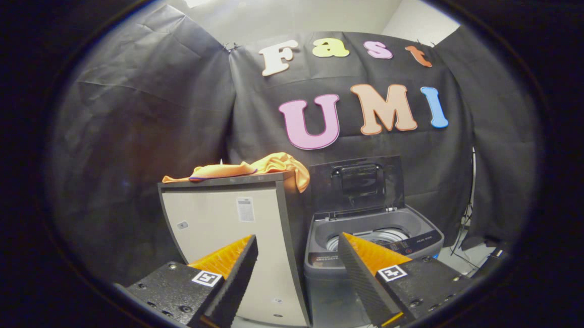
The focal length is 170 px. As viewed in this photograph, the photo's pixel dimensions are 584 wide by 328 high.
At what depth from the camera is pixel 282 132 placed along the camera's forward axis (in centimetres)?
85.3

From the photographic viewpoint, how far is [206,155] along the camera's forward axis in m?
0.728

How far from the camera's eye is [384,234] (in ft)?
1.603

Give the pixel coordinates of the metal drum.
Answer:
(370, 238)

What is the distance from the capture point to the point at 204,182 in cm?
31.7

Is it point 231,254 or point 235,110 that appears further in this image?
point 235,110

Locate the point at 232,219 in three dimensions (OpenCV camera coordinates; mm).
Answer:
(-127, 133, 316)

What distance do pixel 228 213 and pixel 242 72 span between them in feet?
3.445

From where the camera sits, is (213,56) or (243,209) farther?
(213,56)

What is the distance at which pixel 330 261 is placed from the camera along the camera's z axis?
13.05 inches

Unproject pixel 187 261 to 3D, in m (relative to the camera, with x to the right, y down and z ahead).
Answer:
(-0.348, 0.360, 0.363)

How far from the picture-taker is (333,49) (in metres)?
0.763

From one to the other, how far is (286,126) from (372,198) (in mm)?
573

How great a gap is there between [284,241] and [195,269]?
260mm

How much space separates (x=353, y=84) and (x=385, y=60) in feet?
1.117

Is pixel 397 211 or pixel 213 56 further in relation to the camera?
pixel 213 56

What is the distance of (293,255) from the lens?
0.294 metres

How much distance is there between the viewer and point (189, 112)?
62.8 cm
